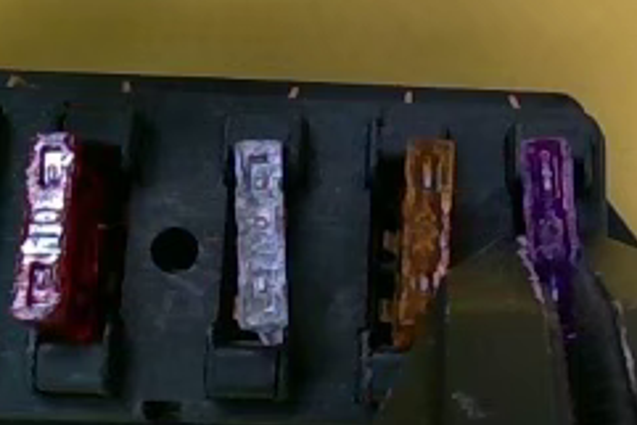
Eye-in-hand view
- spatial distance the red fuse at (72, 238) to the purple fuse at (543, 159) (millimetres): 46
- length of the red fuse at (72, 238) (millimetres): 18
